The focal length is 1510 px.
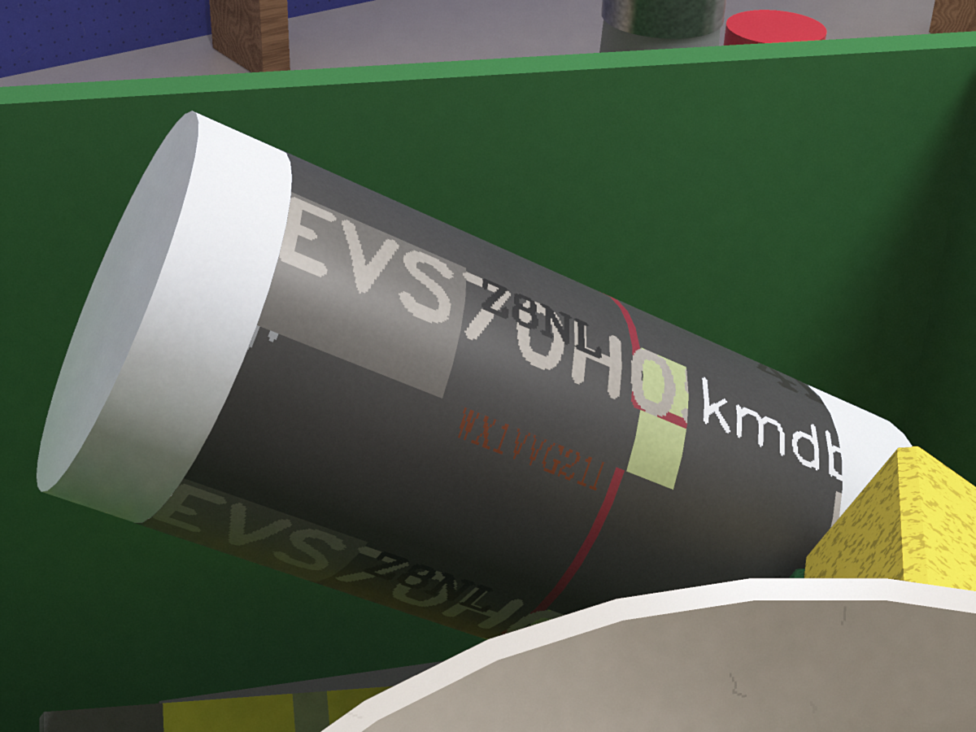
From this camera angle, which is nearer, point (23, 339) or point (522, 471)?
point (522, 471)

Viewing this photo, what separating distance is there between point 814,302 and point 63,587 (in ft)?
0.64

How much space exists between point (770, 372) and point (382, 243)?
80mm

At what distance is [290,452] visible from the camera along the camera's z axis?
21.7 centimetres

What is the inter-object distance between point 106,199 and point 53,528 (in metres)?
0.09

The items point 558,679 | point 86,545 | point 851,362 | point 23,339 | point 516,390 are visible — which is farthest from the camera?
point 851,362

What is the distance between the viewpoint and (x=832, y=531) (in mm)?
238

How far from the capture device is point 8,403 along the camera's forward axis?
33.5cm

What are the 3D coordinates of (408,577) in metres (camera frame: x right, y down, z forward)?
(-0.012, 0.033, 0.235)

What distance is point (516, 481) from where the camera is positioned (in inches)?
8.98

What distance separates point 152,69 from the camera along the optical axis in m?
3.12

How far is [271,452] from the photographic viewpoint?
8.50 inches

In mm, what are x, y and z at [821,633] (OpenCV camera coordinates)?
(40, 32, 181)

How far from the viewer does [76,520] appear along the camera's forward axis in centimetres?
35.6

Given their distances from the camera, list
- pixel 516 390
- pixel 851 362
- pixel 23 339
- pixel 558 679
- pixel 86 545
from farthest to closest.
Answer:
pixel 851 362 → pixel 86 545 → pixel 23 339 → pixel 516 390 → pixel 558 679

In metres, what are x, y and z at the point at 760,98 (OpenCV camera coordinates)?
(0.061, -0.060, 0.337)

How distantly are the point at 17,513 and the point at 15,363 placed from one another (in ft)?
0.14

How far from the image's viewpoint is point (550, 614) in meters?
0.24

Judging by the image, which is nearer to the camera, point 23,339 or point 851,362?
point 23,339

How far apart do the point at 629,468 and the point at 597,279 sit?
0.405ft

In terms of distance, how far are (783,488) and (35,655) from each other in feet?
0.69

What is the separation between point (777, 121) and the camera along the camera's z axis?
34.1 centimetres
